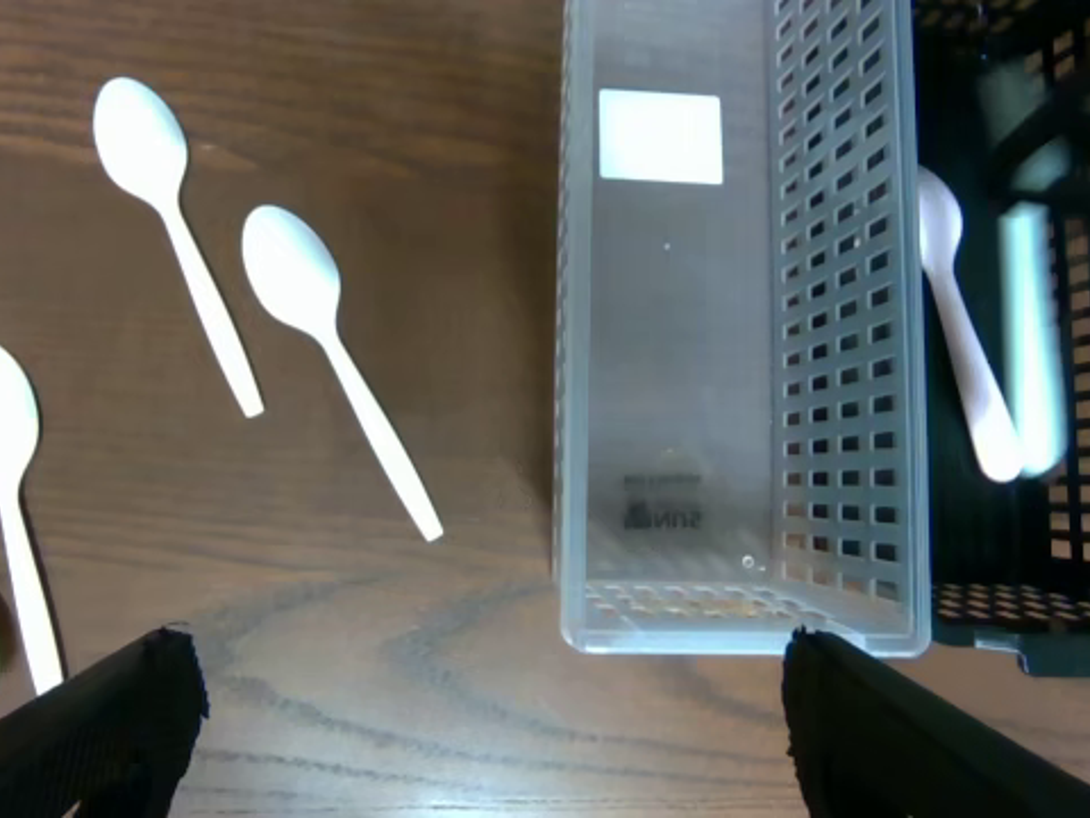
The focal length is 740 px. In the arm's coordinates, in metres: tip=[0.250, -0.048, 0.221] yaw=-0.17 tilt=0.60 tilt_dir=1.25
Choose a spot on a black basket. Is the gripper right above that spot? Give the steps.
Black basket: pixel (1066, 553)
Spot straight below the gripper: (426, 554)
Offset right in the picture ~ 0.283 m
Offset up in the picture ~ 0.002 m
Picture right, in the arm's axes = (cos(yaw), sin(yaw)) = (cos(-0.17), sin(-0.17)) = (0.986, -0.169)
Picture up, in the arm's axes = (-sin(yaw), cos(yaw)) = (0.169, 0.986)
Move = offset right * picture right + offset up * picture up = 0.283 * (0.986, -0.169) + 0.002 * (0.169, 0.986) = (0.279, -0.046) m
New position = tip + move = (0.250, -0.048) + (0.279, -0.046) = (0.529, -0.094) m
Length of the move = sqrt(0.279**2 + (-0.046)**2) = 0.283 m
Lined up (within 0.02 m)? 0.283 >= 0.02, so no
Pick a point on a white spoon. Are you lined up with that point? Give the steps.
White spoon: pixel (139, 128)
Spot straight below the gripper: (426, 554)
Offset right in the picture ~ -0.134 m
Offset up in the picture ~ 0.189 m
Picture right, in the arm's axes = (cos(yaw), sin(yaw)) = (cos(-0.17), sin(-0.17)) = (0.986, -0.169)
Picture up, in the arm's axes = (-sin(yaw), cos(yaw)) = (0.169, 0.986)
Move = offset right * picture right + offset up * picture up = -0.134 * (0.986, -0.169) + 0.189 * (0.169, 0.986) = (-0.100, 0.209) m
New position = tip + move = (0.250, -0.048) + (-0.100, 0.209) = (0.150, 0.161) m
Length of the move = sqrt((-0.100)**2 + 0.209**2) = 0.232 m
Lined up (within 0.02 m)? 0.232 >= 0.02, so no
